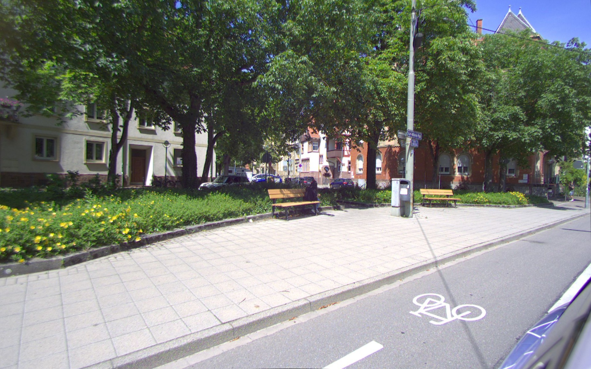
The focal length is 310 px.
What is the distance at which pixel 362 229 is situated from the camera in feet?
25.8

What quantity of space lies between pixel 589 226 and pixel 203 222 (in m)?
13.4

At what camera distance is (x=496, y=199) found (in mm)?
16505

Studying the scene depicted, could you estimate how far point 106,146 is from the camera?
2374cm

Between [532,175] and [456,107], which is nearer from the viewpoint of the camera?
[456,107]

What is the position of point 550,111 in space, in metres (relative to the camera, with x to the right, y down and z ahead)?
(17.96, -4.64, 21.21)

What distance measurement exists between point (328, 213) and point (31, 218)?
25.1 feet

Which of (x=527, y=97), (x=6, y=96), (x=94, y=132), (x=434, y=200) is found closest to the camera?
(x=434, y=200)

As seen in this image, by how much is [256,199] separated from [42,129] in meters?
19.6

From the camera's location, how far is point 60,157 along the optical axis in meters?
21.4

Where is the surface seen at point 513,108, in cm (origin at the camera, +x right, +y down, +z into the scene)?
(1330, -420, 1828)

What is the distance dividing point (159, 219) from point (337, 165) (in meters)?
52.7

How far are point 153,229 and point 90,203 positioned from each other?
48.0 inches

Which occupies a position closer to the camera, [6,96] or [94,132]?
[6,96]

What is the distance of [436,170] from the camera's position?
107 feet

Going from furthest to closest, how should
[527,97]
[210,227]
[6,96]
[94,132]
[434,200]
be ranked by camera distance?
[94,132]
[527,97]
[6,96]
[434,200]
[210,227]

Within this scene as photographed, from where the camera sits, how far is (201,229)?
666 centimetres

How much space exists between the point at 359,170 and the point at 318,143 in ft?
63.1

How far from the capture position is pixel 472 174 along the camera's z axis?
115ft

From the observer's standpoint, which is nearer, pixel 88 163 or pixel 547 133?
pixel 547 133

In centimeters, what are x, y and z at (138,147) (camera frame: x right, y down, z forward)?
(-1297, -275, 2585)

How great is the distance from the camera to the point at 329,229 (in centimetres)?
759

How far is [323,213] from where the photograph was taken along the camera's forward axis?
10.2m
